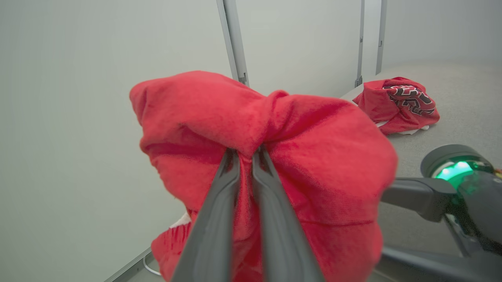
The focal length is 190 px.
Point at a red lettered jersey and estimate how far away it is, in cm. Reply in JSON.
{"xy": [398, 102], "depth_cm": 40.1}
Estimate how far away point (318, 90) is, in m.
1.135
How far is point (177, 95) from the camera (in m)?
0.109
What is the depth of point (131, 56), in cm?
48.2
